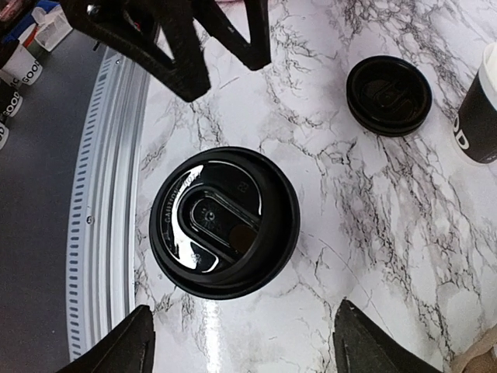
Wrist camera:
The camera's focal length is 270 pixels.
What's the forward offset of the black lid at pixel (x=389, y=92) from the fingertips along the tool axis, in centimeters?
19.7 centimeters

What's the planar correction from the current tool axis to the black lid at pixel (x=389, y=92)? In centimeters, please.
right 15.5 centimeters; up 6.9 centimeters

